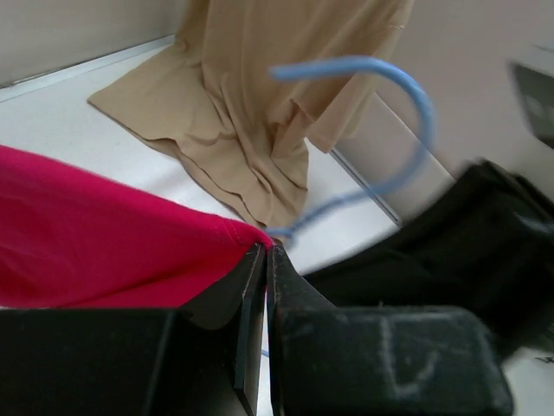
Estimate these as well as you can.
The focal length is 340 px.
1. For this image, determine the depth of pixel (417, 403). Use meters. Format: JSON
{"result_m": 0.029}
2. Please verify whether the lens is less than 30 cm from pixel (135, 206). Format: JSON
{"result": true}
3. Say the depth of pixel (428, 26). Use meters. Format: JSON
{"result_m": 0.564}
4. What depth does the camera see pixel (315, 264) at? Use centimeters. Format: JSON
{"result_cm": 63.5}
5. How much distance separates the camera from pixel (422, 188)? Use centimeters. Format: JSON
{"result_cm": 73.8}
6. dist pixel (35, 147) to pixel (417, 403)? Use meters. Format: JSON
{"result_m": 0.630}
